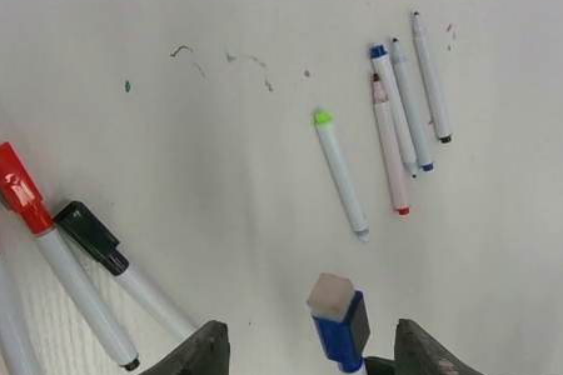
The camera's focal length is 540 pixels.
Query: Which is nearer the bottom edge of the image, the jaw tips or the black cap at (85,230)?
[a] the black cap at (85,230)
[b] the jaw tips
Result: [b]
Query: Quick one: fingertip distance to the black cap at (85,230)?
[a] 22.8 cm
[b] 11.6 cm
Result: [b]
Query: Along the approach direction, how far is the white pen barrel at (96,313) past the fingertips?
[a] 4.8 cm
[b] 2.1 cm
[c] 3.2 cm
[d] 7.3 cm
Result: [a]
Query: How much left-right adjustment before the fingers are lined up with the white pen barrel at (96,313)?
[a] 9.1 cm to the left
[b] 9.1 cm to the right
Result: [a]
